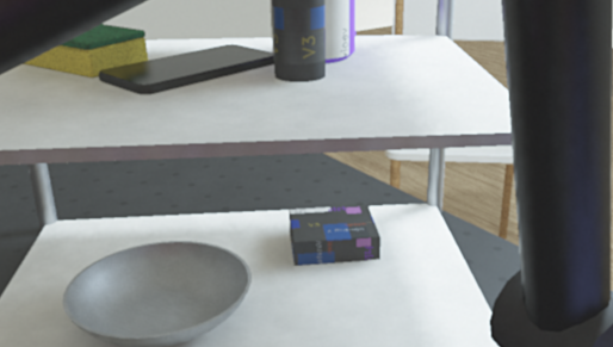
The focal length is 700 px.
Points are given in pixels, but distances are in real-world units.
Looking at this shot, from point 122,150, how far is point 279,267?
284mm

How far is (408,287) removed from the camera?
25.71 inches

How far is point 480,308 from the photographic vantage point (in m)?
0.618

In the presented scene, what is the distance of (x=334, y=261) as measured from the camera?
69.8cm

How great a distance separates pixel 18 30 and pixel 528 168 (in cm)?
21.9

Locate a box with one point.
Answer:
(333, 235)

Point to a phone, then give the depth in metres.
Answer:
(185, 68), 0.590 metres

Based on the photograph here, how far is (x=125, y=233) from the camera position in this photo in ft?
2.538

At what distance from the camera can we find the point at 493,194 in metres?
2.696

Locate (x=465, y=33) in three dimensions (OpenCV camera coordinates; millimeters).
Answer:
(488, -427, 2123)

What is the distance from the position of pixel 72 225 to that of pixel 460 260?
0.426 m

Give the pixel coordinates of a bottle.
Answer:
(298, 18)

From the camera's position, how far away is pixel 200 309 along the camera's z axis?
62.4cm

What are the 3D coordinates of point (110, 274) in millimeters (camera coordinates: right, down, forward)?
(-178, 93, 651)

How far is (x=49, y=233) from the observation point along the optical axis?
30.64 inches

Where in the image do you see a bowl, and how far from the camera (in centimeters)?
(158, 293), 65.0 centimeters

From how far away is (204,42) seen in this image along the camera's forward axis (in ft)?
2.369
